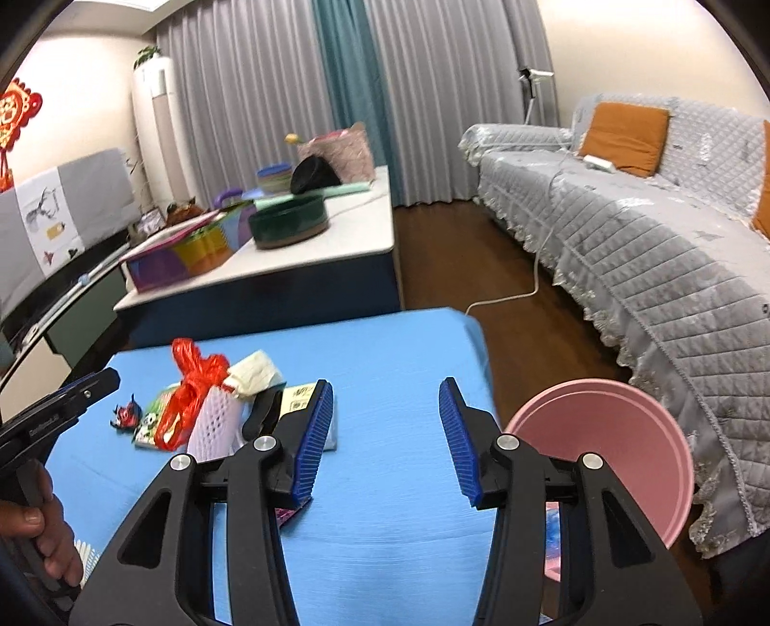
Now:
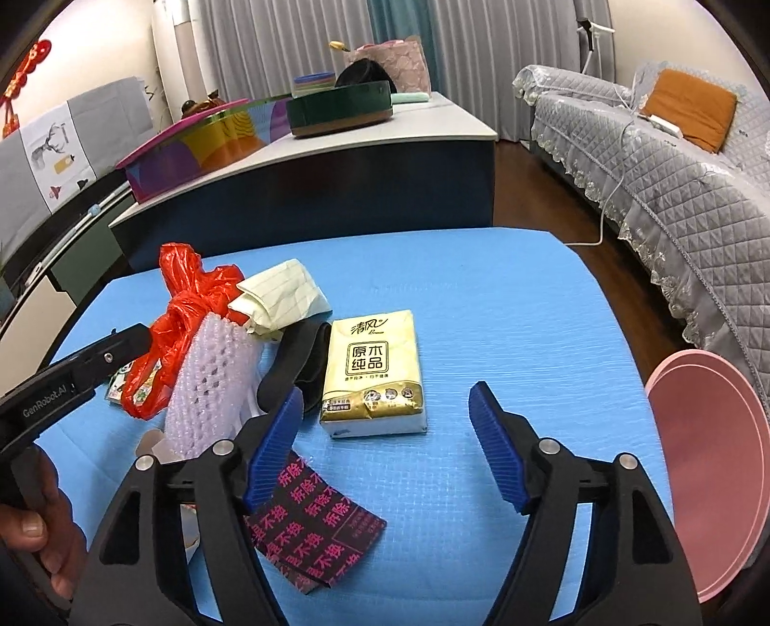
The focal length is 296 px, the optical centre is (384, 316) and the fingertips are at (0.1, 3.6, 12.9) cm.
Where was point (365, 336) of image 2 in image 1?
[300, 397]
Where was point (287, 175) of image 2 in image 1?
[251, 283]
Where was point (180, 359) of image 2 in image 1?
[195, 414]
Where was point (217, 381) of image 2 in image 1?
[218, 424]
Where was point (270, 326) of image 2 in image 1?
[247, 393]
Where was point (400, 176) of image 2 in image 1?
[334, 280]
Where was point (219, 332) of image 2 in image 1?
[219, 397]
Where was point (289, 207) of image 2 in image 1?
[255, 308]
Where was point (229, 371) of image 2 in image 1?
[225, 418]
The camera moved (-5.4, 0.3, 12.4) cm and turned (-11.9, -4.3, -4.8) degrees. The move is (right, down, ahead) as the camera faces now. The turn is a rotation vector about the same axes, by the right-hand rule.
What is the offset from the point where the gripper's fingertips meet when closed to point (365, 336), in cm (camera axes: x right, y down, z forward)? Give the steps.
Match in image 1: (300, 397)
Lens distortion: too large to triangulate
Depth: about 17.0 cm
Right of the camera = (x - centre x) * depth / focal length = (365 - 384) * 17.0 / 296 = -1.1 cm
Down from the camera = (y - centre y) * depth / focal length = (336 - 316) * 17.0 / 296 = 1.1 cm
From the fingertips = (right, down, depth) - fingertips = (-1.1, 1.1, 17.0) - (0.1, 3.6, 12.9) = (-1.2, -2.5, 4.1) cm
Between the fingers? no
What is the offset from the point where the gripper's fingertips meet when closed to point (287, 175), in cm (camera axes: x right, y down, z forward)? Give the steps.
Match in image 1: (251, 283)
Lens distortion: too large to triangulate
Depth: about 26.7 cm
Right of the camera: about -10.0 cm
Down from the camera: about -14.4 cm
From the fingertips = (right, down, depth) - fingertips = (-10.0, -14.4, 26.7) - (0.1, 3.6, 12.9) = (-10.1, -18.0, 13.8) cm
Between the fingers? no
